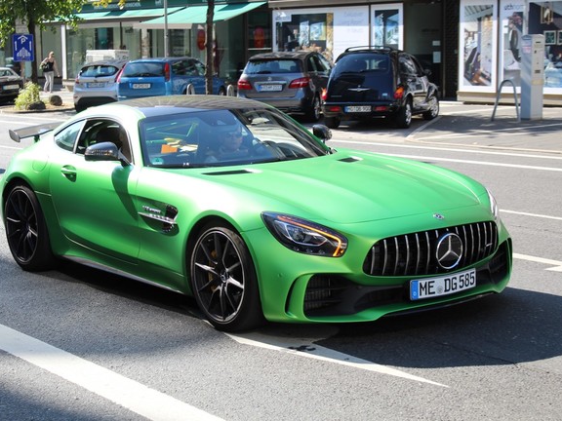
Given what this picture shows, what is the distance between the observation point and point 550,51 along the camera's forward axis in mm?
27027

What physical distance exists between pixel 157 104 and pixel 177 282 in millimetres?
1648

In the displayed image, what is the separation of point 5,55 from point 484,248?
50.5m

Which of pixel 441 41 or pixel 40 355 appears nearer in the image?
pixel 40 355

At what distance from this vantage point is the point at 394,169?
7011 millimetres

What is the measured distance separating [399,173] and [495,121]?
16.7 meters

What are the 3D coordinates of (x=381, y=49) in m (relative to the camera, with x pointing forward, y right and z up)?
(22.41, 2.19, 3.51)

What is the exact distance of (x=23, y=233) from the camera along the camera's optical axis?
8.06m

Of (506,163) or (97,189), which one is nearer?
(97,189)

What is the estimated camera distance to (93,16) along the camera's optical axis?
4466cm

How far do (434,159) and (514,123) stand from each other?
6.15 meters

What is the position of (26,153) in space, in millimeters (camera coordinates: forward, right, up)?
(8188, -2020, 454)

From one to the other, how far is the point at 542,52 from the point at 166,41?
17.9m

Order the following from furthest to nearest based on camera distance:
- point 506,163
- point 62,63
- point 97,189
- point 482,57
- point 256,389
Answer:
point 62,63
point 482,57
point 506,163
point 97,189
point 256,389

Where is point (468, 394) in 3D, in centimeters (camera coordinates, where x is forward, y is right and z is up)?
(495, 90, -88)

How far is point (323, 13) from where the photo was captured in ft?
111

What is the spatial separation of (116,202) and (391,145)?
12.8 meters

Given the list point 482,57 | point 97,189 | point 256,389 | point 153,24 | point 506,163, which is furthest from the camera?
point 153,24

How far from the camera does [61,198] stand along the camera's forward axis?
7.56 meters

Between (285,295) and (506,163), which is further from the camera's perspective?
(506,163)

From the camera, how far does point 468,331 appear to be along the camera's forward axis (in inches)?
237

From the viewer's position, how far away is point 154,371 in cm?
546

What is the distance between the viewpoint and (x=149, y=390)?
16.9 ft
